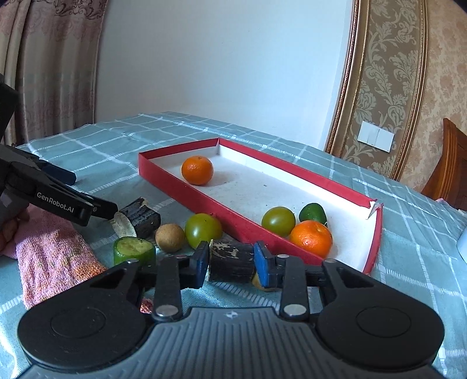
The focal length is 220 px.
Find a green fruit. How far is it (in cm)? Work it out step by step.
Position in the image: (201, 226)
Opposite edges: (186, 235), (219, 221)
Apparent span = √((219 - 186)² + (235 - 221)²) = 36 px
True span ≈ 3.2 cm
Depth = focal length × true span / apparent span = 220 × 3.2 / 36 = 19.6 cm
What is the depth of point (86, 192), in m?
0.241
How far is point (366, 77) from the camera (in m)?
0.662
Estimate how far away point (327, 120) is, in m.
0.818
